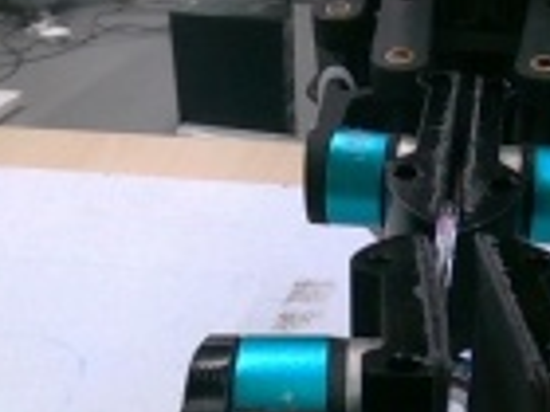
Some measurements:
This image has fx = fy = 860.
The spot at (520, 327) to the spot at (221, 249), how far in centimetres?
43.5
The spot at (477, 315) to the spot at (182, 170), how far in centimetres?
56.7
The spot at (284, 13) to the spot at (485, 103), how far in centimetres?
208.6
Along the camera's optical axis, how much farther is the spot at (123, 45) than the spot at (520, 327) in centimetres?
305.5
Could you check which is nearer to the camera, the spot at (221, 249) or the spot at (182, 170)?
spot at (221, 249)
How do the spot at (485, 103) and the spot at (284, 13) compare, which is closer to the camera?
spot at (485, 103)
